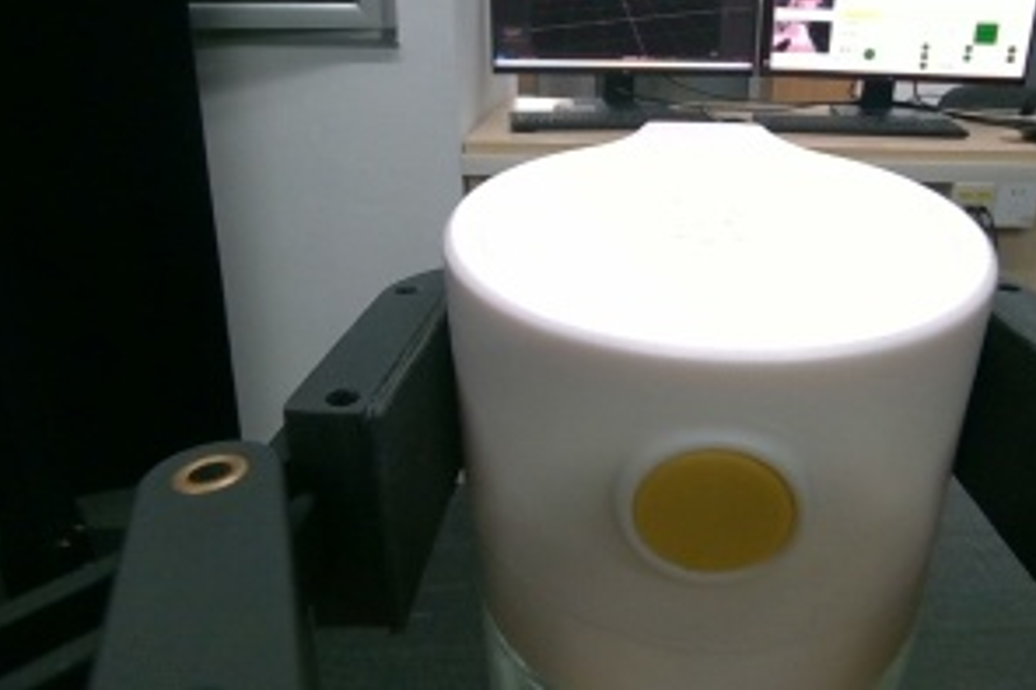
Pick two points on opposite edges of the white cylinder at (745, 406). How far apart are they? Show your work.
Actual size ≈ 5.0 cm
Opposite edges: (463, 406), (964, 406)
Apparent size = 964 − 463 = 501 px
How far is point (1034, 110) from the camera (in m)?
1.66
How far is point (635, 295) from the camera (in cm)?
6.9
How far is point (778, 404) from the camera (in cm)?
6.4
